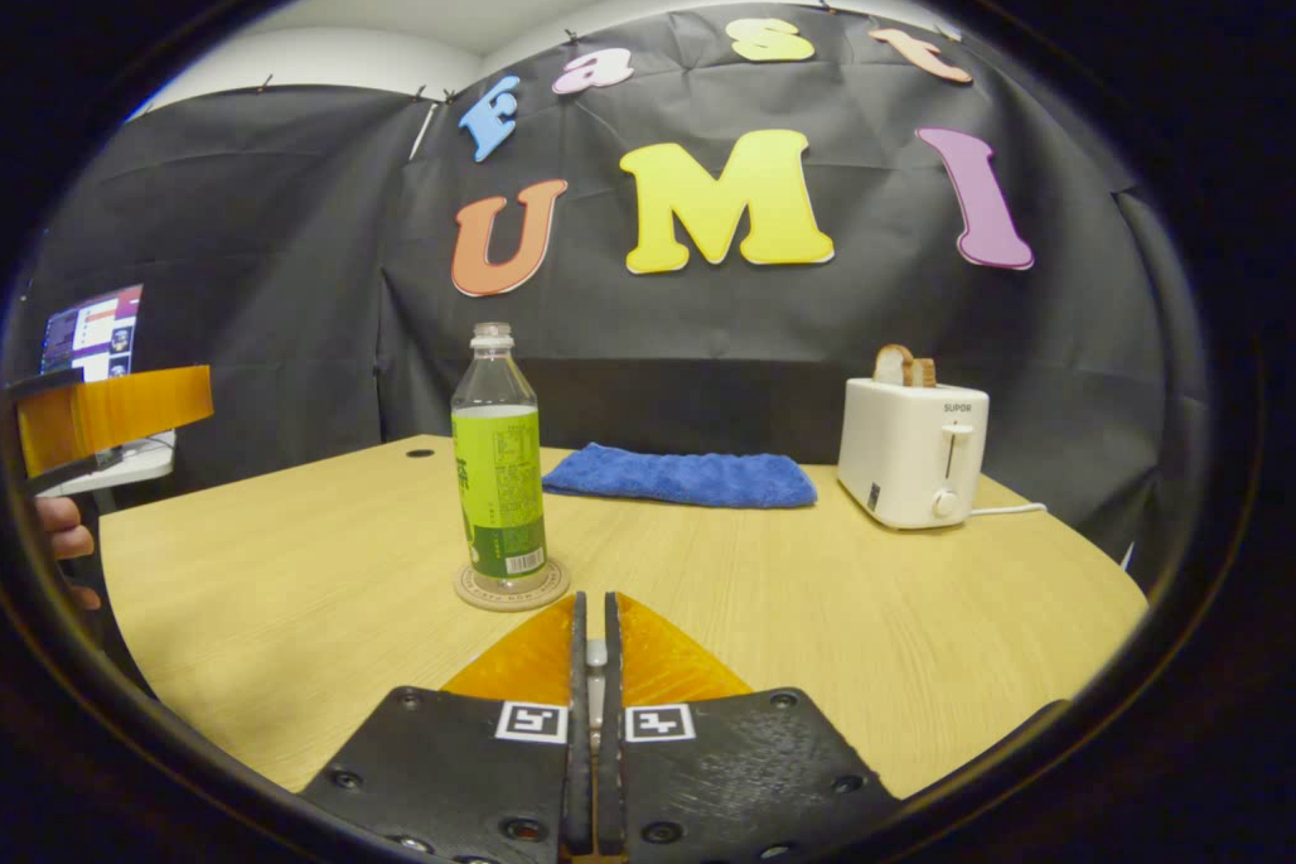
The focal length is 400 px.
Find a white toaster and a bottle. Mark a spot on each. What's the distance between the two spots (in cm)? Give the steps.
White toaster: at (915, 426), depth ≈ 30.7 cm
Bottle: at (494, 443), depth ≈ 24.6 cm
Difference in the image plane ≈ 37.4 cm
Depth difference = 30.7 − 24.6 = 6.1 cm
Distance = √(difference in the image plane² + depth difference²) = √(37.4² + 6.1²) = 37.9 cm
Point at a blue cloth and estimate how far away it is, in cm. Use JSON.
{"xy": [719, 481], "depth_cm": 49.1}
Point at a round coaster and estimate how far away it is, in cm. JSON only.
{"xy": [489, 601], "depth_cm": 25.0}
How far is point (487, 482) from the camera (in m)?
0.249
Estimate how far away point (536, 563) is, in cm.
27.1
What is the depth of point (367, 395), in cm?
99.2
